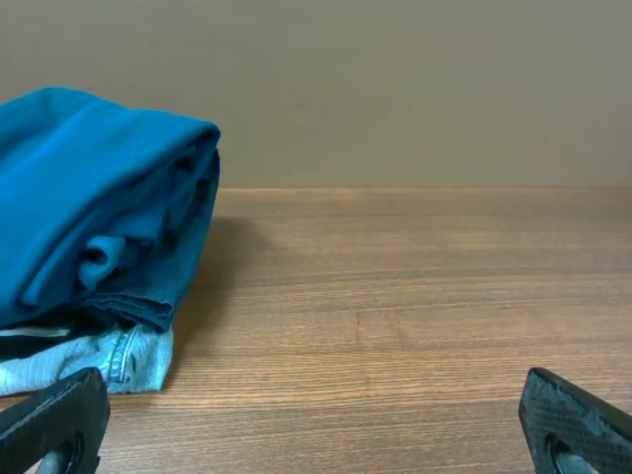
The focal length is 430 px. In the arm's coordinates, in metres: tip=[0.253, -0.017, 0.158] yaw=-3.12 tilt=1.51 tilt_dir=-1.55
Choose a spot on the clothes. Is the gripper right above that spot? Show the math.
Clothes: at (41, 184)
Going straight down, the gripper lands: below the picture
Error right in the picture ≈ -0.198 m
Error up in the picture ≈ 0.217 m
Picture right, in the arm's axes = (cos(yaw), sin(yaw)) = (cos(-3.12), sin(-3.12)) = (-1.000, -0.022)
Picture up, in the arm's axes = (-sin(yaw), cos(yaw)) = (0.022, -1.000)
Move = error right · picture right + error up · picture up = -0.198 · (-1.000, -0.022) + 0.217 · (0.022, -1.000) = (0.203, -0.213) m
Target = tip + move = (0.253, -0.017) + (0.203, -0.213) = (0.456, -0.230) m
Distance to move = √(0.203² + (-0.213)²) = 0.294 m
Lined up (within 0.02 m)? 0.294 ≥ 0.02, so no
